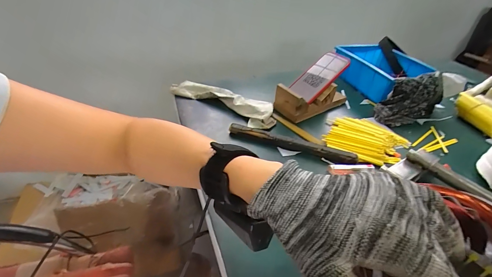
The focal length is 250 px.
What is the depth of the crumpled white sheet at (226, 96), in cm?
64.3
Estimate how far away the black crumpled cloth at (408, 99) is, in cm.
64.6
